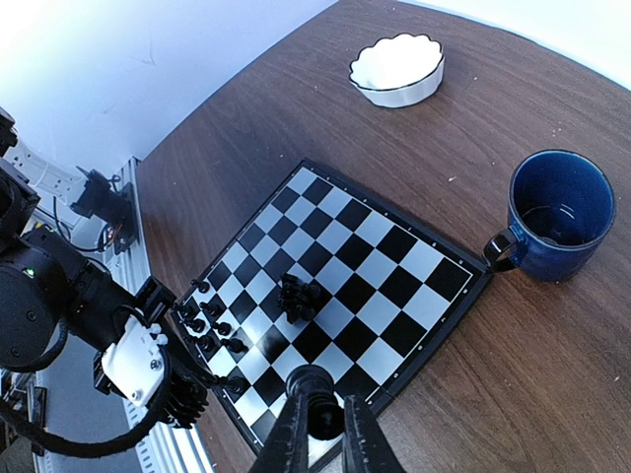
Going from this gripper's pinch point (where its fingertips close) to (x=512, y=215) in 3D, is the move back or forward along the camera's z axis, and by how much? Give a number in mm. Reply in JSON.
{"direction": "forward", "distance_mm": 126}

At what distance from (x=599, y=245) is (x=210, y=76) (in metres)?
0.821

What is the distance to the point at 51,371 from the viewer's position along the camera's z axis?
0.527 meters

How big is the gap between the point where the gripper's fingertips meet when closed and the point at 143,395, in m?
0.140

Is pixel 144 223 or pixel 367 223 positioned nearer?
pixel 367 223

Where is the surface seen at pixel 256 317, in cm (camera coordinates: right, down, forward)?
(-7.0, 9.2, 35.5)

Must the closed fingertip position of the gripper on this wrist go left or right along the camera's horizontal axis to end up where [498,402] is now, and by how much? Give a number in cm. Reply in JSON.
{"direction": "right", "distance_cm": 14.8}

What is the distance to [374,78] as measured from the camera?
46.0 centimetres

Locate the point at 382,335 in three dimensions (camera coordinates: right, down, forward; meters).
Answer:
(0.055, 0.091, 0.289)

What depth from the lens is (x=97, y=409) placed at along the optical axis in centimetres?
41.7

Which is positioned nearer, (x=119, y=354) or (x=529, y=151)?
(x=119, y=354)

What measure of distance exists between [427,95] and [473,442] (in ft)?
1.336

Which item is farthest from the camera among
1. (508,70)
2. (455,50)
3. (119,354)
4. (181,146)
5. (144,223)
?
(181,146)

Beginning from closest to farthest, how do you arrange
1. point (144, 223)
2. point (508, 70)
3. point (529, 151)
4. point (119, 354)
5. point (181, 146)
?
point (119, 354)
point (529, 151)
point (508, 70)
point (144, 223)
point (181, 146)

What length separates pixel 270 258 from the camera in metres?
0.384

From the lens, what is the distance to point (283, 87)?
0.586 m

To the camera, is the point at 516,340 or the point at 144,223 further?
the point at 144,223

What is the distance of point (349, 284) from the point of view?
32.6cm

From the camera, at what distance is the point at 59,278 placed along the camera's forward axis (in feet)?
0.536

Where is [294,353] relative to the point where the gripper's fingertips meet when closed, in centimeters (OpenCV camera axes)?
(-2.8, 6.3, 22.4)

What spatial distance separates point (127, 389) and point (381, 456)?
0.608 ft

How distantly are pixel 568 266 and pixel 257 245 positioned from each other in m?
0.331

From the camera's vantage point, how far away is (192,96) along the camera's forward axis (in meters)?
0.737

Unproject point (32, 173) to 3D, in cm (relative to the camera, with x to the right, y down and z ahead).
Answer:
(-45.3, -9.4, 38.3)

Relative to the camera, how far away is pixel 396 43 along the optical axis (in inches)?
17.59

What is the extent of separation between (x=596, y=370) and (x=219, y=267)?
429 millimetres

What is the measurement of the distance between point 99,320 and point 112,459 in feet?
1.165
